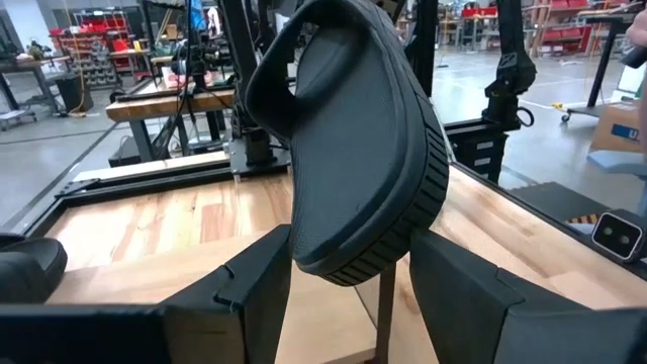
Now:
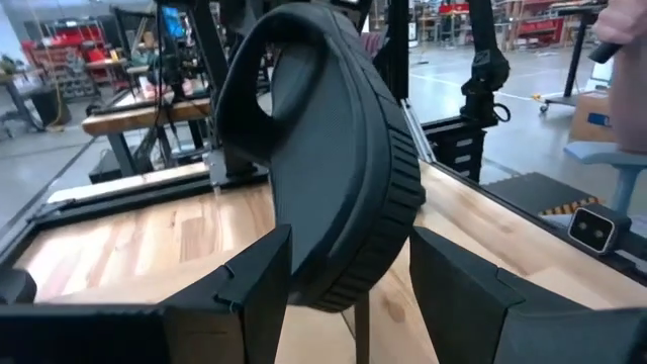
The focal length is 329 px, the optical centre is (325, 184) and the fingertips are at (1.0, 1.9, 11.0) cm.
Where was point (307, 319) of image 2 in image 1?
[325, 300]
